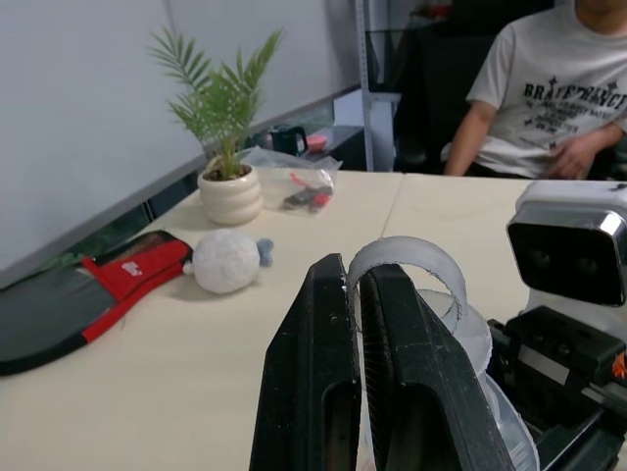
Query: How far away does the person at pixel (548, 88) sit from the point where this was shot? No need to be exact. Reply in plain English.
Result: 101 centimeters or so.
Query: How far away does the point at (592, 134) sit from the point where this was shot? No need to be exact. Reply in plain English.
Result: 101 centimeters or so.
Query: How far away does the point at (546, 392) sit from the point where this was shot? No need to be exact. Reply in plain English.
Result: 15 centimeters or so.
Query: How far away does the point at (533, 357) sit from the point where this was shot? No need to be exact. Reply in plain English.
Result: 15 centimeters or so.
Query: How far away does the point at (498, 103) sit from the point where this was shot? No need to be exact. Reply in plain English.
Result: 108 centimeters or so.
